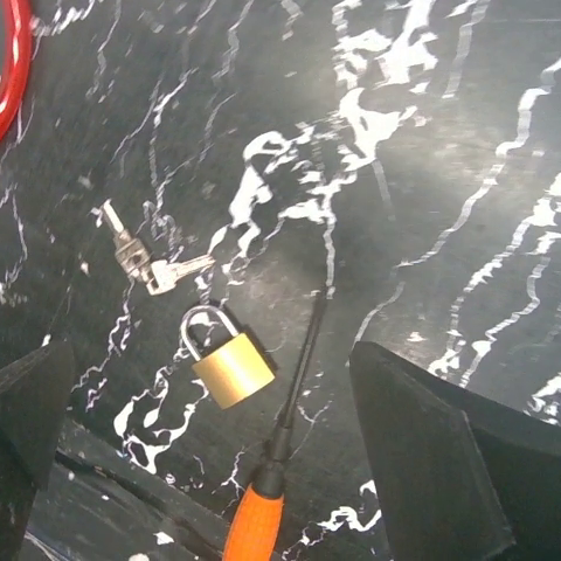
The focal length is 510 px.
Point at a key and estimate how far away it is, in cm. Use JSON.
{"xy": [167, 271], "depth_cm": 28.4}
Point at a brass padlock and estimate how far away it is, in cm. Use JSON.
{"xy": [233, 371], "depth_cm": 27.6}
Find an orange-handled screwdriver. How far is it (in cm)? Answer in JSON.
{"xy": [267, 501], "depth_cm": 28.4}
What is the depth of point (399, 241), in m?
0.253
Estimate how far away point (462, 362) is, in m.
0.260
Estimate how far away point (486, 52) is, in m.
0.225
